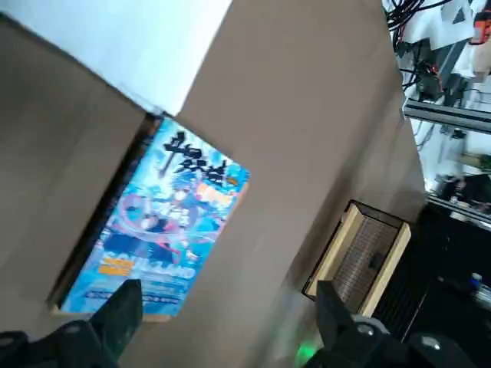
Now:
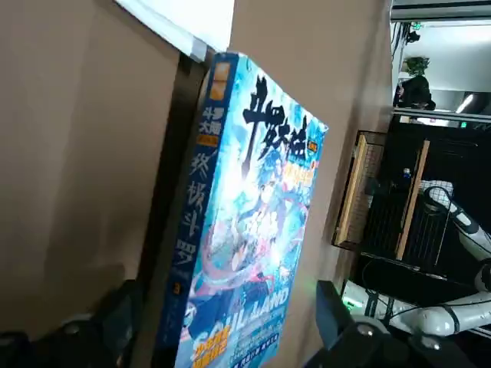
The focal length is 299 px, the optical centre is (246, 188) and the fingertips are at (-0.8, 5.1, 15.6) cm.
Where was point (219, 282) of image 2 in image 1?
[130, 228]
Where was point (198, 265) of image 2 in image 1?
[116, 211]
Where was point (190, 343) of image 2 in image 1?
[102, 252]
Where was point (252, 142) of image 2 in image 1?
[169, 161]
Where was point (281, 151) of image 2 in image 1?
[196, 174]
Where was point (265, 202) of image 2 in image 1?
[178, 199]
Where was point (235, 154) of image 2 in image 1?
[153, 163]
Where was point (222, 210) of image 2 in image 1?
[138, 189]
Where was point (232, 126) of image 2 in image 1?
[154, 149]
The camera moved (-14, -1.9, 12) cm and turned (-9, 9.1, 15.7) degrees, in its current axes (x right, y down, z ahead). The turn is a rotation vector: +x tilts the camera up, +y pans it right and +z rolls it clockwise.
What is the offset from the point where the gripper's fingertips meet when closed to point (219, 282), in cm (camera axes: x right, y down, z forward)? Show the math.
In image 1: (130, 228)
Lens distortion: small
Corrected for the turn = (130, 228) rotated by (9, -9.1, -15.7) degrees = (85, 221)
Parallax in x = 85 - 219 = -134 px
Pixels from centre = 85 - 246 = -161 px
Depth = (focal length × move right - pixels from centre × move ahead) / parallax = (299 × (-14) - (-161) × 12) / (-134) = (-4186 - (-1932)) / (-134) = -2254 / (-134) = 16.8 cm
Right of the camera = (x - centre x) × depth / focal length = (219 - 246) × 16.8 / 299 = -1.5 cm
Down from the camera = (y - centre y) × depth / focal length = (282 - 188) × 16.8 / 299 = 5.3 cm
From the fingertips = (right, down, depth) - fingertips = (-1.5, 5.3, 16.8) - (-0.8, 5.1, 15.6) = (-0.7, 0.2, 1.2) cm
Between the fingers? maybe
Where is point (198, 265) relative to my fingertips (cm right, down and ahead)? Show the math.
In image 1: (116, 211)
Lens distortion: small
Corrected for the turn = (116, 211) rotated by (9, -9.1, -15.7) degrees = (63, 208)
Parallax in x = 63 - 198 = -135 px
Pixels from centre = 63 - 246 = -183 px
Depth = (focal length × move right - pixels from centre × move ahead) / parallax = (299 × (-14) - (-183) × 12) / (-135) = (-4186 - (-2196)) / (-135) = -1990 / (-135) = 14.7 cm
Right of the camera = (x - centre x) × depth / focal length = (198 - 246) × 14.7 / 299 = -2.4 cm
Down from the camera = (y - centre y) × depth / focal length = (265 - 188) × 14.7 / 299 = 3.8 cm
From the fingertips = (right, down, depth) - fingertips = (-2.4, 3.8, 14.7) - (-0.8, 5.1, 15.6) = (-1.6, -1.3, -0.9) cm
Between the fingers? maybe
